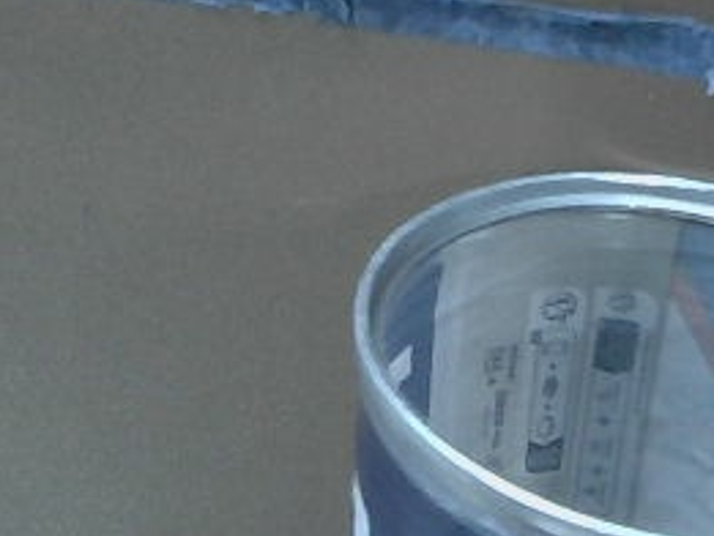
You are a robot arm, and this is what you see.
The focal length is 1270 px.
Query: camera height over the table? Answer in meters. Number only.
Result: 0.169
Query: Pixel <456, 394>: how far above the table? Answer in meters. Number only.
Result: 0.019
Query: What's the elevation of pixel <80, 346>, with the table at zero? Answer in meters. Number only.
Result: 0.000
